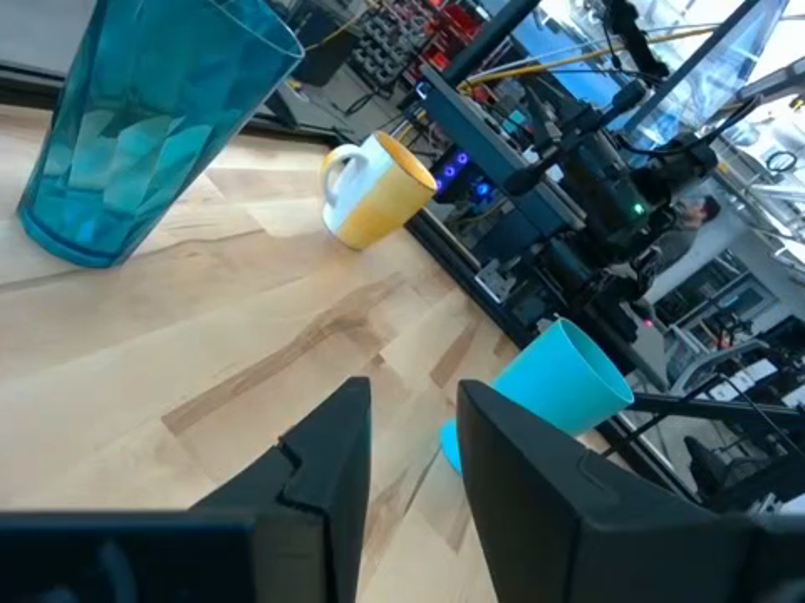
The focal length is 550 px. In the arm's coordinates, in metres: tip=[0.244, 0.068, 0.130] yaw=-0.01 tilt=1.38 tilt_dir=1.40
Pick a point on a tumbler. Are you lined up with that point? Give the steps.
Tumbler: at (145, 124)
Where the gripper would land if lowered vertically: below the picture
Error right in the picture ≈ -0.094 m
Error up in the picture ≈ 0.187 m
Picture right, in the arm's axes = (cos(yaw), sin(yaw)) = (cos(-0.01), sin(-0.01)) = (1.000, -0.010)
Picture up, in the arm's axes = (-sin(yaw), cos(yaw)) = (0.010, 1.000)
Move = error right * picture right + error up * picture up = -0.094 * (1.000, -0.010) + 0.187 * (0.010, 1.000) = (-0.092, 0.188) m
Goal = tip + move = (0.244, 0.068) + (-0.092, 0.188) = (0.152, 0.256) m
Length of the move = sqrt((-0.092)^2 + 0.188^2) = 0.209 m
Lined up (within 0.02 m)? 0.209 >= 0.02, so no
